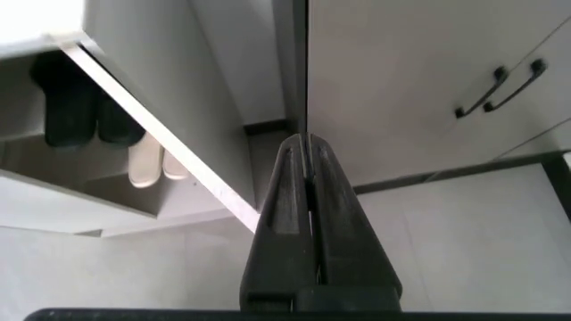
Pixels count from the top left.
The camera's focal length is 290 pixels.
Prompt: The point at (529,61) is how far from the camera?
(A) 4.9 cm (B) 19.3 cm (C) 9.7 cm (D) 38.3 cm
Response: (D)

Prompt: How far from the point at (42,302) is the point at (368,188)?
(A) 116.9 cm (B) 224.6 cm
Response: (A)

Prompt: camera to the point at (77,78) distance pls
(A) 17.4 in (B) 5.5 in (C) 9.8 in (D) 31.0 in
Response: (A)

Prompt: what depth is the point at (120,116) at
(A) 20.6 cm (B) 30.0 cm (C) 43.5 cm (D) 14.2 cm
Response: (C)

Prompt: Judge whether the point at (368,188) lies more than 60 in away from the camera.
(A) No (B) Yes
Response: (A)

